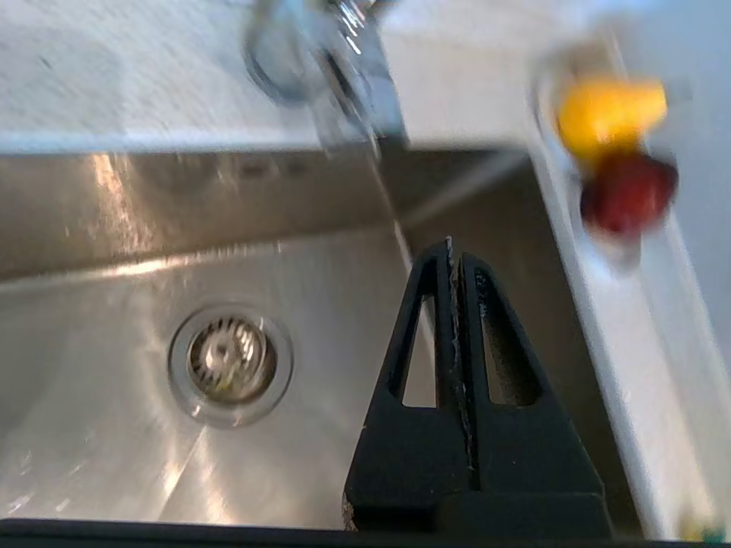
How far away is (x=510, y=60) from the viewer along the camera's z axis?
18.08 inches

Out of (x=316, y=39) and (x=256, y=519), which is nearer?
(x=316, y=39)

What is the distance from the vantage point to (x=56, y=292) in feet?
1.36

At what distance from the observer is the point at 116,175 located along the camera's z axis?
285mm

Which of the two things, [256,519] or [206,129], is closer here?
[206,129]

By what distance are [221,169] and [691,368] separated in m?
0.47

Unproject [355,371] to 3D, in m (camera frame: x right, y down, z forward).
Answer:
(-0.011, 0.108, 0.544)

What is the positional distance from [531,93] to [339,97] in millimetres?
292

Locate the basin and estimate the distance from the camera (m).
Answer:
(66, 342), 0.409 m

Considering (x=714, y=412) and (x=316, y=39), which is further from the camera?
(x=714, y=412)

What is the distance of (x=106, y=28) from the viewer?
0.855 feet

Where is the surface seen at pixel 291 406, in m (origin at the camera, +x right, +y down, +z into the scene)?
(-0.074, 0.133, 0.498)

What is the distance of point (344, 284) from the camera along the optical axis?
1.852 ft

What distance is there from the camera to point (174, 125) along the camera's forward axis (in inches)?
10.59

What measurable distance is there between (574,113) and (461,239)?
0.591 feet

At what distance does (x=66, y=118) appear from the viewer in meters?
0.24

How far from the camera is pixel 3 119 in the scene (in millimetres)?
225

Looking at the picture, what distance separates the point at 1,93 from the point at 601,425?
49.2 centimetres
